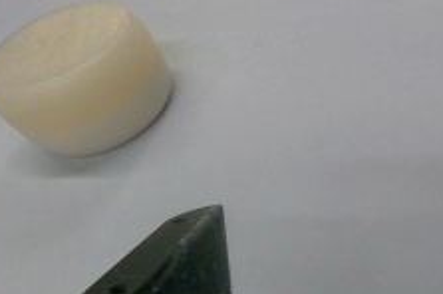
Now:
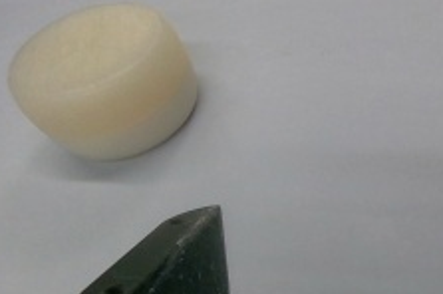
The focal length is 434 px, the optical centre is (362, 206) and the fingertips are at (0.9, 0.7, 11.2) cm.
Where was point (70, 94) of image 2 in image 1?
[37, 88]
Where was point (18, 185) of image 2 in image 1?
out of view
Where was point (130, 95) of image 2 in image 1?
[96, 87]
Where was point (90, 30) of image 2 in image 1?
[59, 28]
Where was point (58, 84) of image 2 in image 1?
[25, 79]
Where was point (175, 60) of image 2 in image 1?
[143, 52]
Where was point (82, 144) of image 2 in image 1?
[54, 139]
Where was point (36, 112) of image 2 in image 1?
[5, 108]
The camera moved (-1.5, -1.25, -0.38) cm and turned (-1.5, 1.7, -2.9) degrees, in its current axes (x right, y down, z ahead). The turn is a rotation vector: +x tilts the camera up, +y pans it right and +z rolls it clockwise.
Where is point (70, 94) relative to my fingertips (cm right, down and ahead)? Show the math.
In image 1: (37, 88)
Lens distortion: small
Corrected for the turn = (37, 88) rotated by (1.5, -1.7, 2.9) degrees = (21, 56)
Parallax in x = 21 - 70 = -49 px
Pixels from centre = 21 - 362 = -341 px
Depth = (focal length × move right - pixels from centre × move ahead) / parallax = (434 × (-1.5) - (-341) × (-0.38)) / (-49) = (-651 - 129.58) / (-49) = -780.58 / (-49) = 15.9 cm
Right of the camera = (x - centre x) × depth / focal length = (70 - 362) × 15.9 / 434 = -10.7 cm
Down from the camera = (y - centre y) × depth / focal length = (94 - 206) × 15.9 / 434 = -4.1 cm
Offset = (right, down, depth) - fingertips = (-10.7, -4.1, 15.9) - (0.9, 0.7, 11.2) = (-11.6, -4.8, 4.7) cm
Would the fingertips close on that exact spot? no
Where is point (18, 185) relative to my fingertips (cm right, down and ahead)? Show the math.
In image 1: out of view, so can't triangulate
Estimated depth ≈ 18.0 cm
Right of the camera ≈ -14.5 cm
Down from the camera ≈ -0.9 cm
Offset = (right, down, depth) - fingertips = (-14.5, -0.9, 18.0) - (0.9, 0.7, 11.2) = (-15.4, -1.6, 6.8) cm
Would the fingertips close on that exact spot? no
